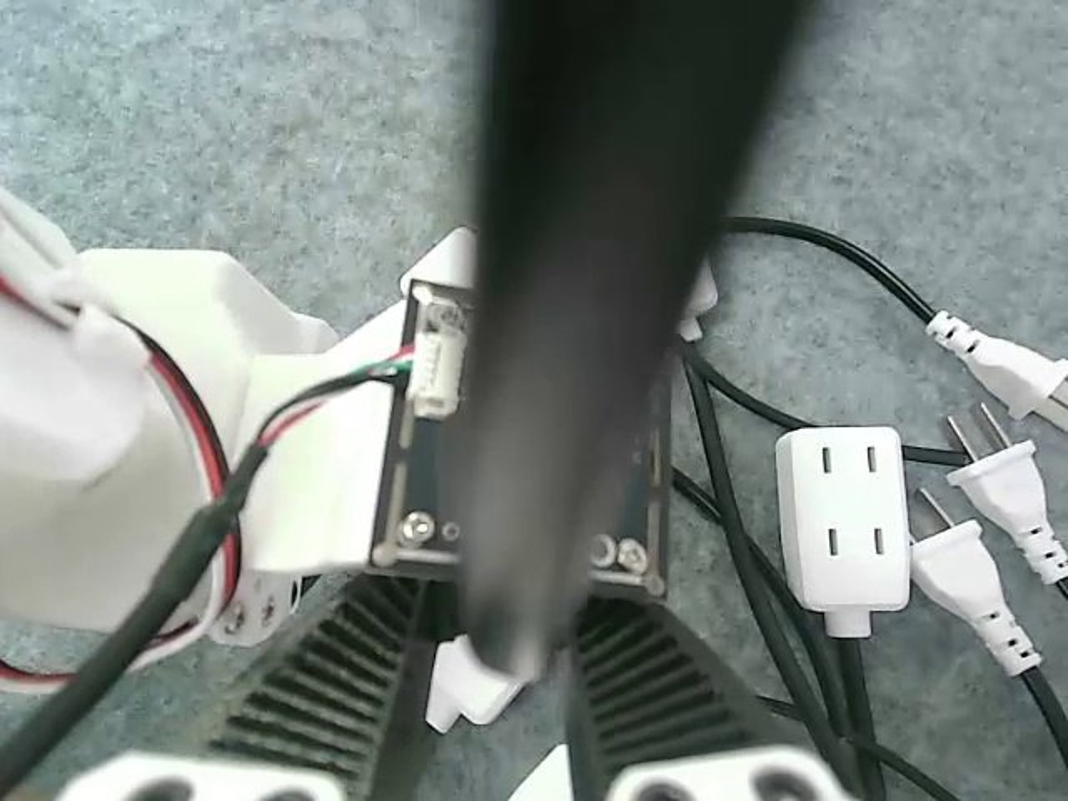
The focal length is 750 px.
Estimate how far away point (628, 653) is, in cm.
9.5
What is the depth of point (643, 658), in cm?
9.3
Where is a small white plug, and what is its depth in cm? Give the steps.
Position in the image: (955, 571)
Edges: (932, 600), (997, 570)
Apparent span = sqrt((997 - 932)^2 + (600 - 570)^2) = 72 px
Real span ≈ 1.9 cm
Distance = focal length * real span / apparent span = 750 * 1.9 / 72 = 19.8 cm
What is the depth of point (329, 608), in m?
0.099
